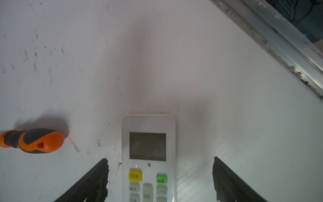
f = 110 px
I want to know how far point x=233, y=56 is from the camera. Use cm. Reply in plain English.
The camera is separated from point x=233, y=56 by 11.3cm.
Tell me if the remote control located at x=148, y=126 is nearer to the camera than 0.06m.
Nope.
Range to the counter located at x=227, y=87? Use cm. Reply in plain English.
The counter located at x=227, y=87 lies at roughly 11.3cm from the camera.
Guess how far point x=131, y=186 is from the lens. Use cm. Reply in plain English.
The z-distance from the camera to point x=131, y=186 is 11.1cm.
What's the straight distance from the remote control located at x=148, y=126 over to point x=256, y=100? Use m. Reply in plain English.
The remote control located at x=148, y=126 and point x=256, y=100 are 0.107m apart.
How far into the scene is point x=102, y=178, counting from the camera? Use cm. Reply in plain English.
From the viewpoint of this photo, point x=102, y=178 is 8.4cm away.
